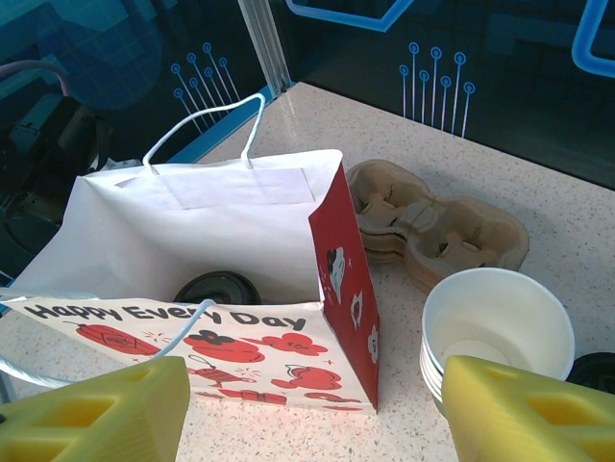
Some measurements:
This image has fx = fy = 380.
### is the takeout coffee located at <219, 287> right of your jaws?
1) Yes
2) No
2) No

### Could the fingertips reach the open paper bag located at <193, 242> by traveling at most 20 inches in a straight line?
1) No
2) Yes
2) Yes

